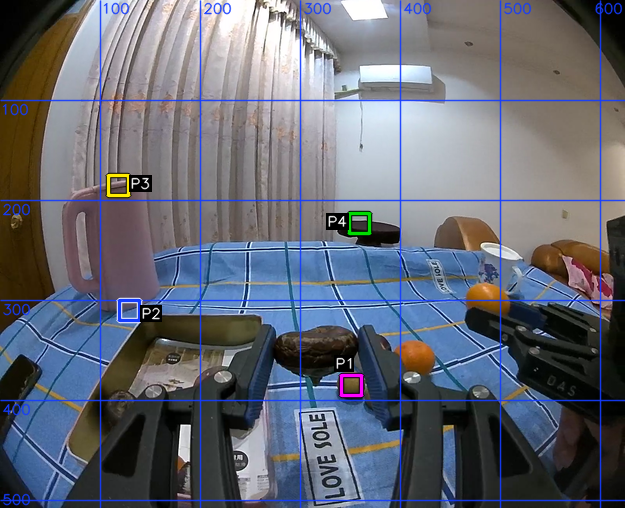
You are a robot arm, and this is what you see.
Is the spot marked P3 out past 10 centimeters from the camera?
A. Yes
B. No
A

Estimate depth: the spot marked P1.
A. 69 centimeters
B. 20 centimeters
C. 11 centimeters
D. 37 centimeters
B

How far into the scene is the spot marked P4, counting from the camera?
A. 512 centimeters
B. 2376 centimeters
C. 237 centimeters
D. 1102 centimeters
C

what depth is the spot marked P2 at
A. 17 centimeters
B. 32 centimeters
B

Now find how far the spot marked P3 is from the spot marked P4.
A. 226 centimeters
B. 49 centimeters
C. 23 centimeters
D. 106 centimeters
A

